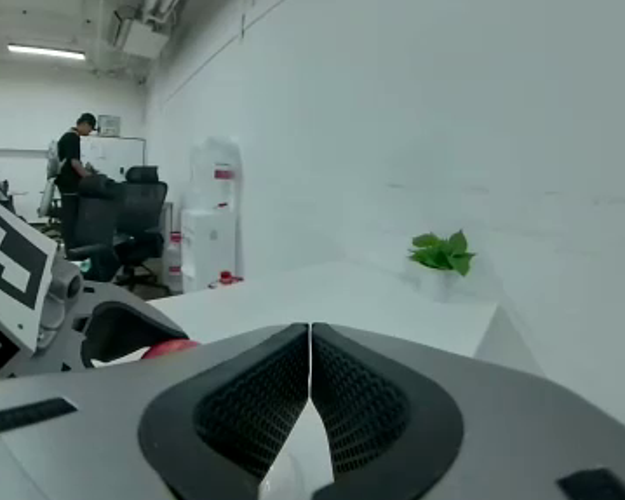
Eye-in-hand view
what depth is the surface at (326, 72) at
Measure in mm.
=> Approximately 964 millimeters.
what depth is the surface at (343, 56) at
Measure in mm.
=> Approximately 882 millimeters.
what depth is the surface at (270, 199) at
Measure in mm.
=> Approximately 1391 millimeters.
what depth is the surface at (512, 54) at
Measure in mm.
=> Approximately 474 millimeters.
